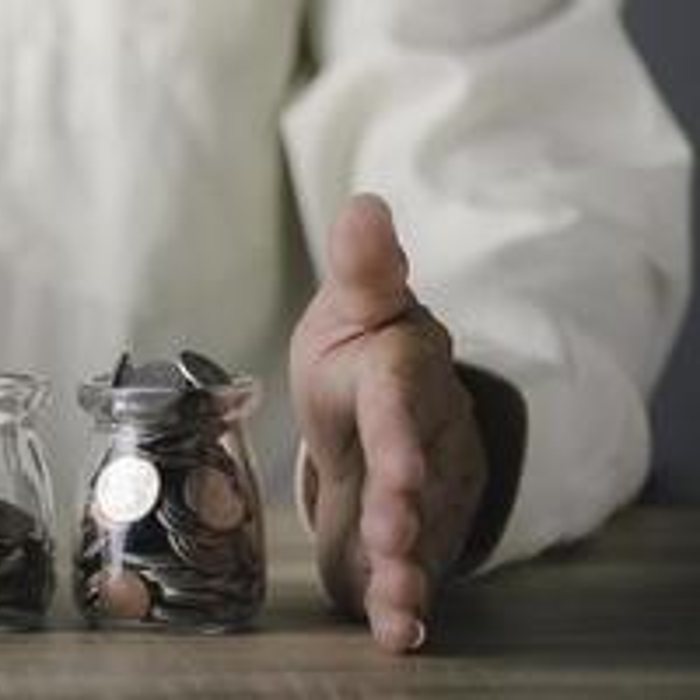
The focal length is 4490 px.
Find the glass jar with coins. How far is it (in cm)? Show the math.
Position in the image: (169, 498)
Edge pixels: (169, 362), (173, 628)
Size in the image = √((173 − 169)² + (628 − 362)²) = 266 px
True size ≈ 9.0 cm
Depth = focal length × true size / size in the image = 4490 × 9.0 / 266 = 151.9 cm
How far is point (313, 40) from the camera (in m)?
2.11
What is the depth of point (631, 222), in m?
1.94
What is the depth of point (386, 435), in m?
1.52
